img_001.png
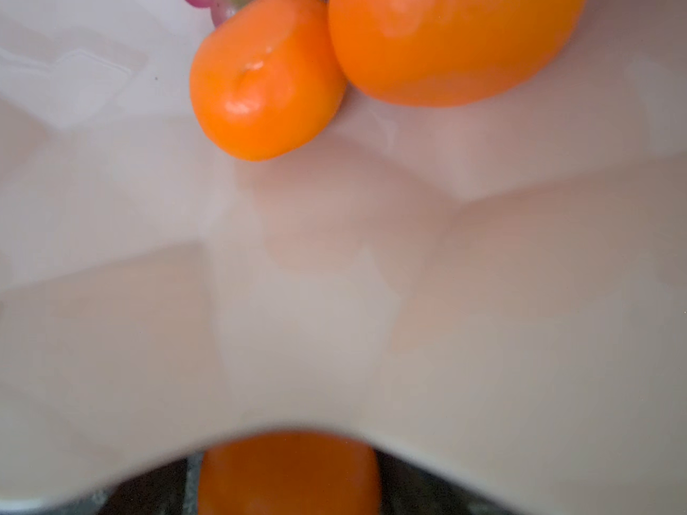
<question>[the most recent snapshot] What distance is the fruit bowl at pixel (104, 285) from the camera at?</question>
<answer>3.0 inches.</answer>
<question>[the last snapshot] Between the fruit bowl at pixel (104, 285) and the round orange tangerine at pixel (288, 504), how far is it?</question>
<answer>2.4 inches.</answer>
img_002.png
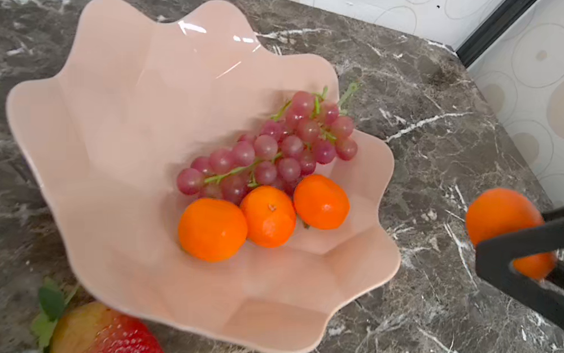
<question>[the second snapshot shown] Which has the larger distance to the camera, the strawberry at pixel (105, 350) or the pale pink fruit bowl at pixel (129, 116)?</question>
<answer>The pale pink fruit bowl.</answer>
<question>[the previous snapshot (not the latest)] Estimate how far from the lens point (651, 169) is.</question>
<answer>2.3 inches.</answer>
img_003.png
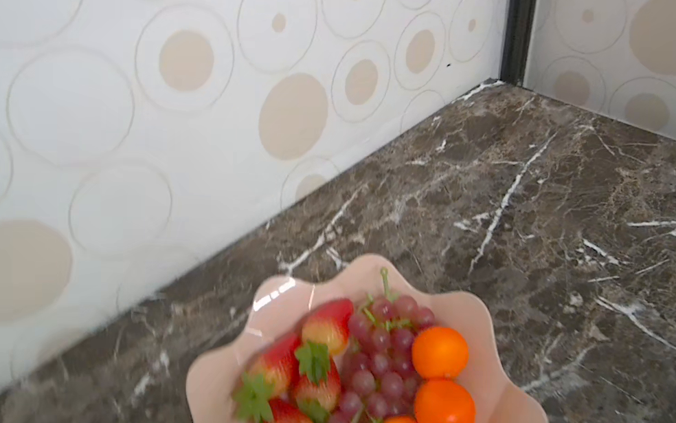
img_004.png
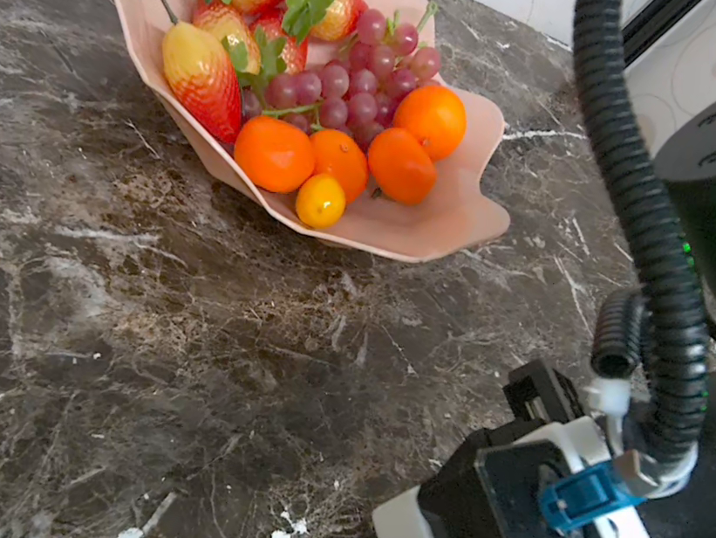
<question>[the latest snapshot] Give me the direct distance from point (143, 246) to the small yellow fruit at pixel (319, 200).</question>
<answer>3.6 inches.</answer>
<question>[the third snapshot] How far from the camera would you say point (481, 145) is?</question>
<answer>25.4 inches.</answer>
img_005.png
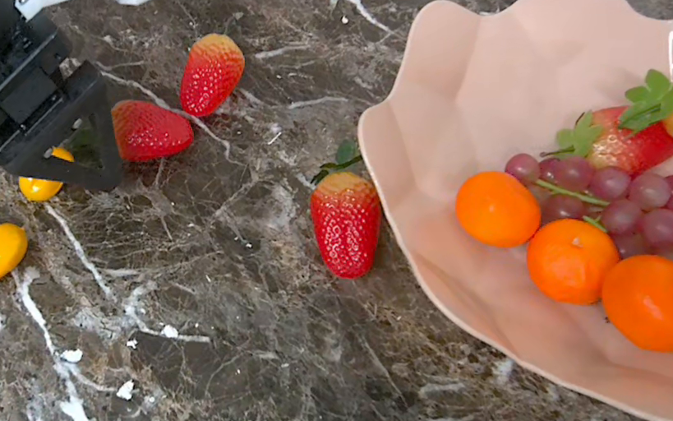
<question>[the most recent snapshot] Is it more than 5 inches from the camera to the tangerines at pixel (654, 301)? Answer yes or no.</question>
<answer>Yes.</answer>
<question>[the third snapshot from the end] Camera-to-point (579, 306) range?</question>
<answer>17.8 inches.</answer>
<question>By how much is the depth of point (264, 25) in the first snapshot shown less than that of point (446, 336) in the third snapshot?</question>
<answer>11.3 inches.</answer>
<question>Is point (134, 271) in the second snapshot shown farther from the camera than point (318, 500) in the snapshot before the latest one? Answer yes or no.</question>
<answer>No.</answer>
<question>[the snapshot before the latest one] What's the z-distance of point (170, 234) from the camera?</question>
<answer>11.2 inches.</answer>
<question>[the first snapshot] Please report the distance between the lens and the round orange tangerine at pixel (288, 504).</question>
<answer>3.0 inches.</answer>
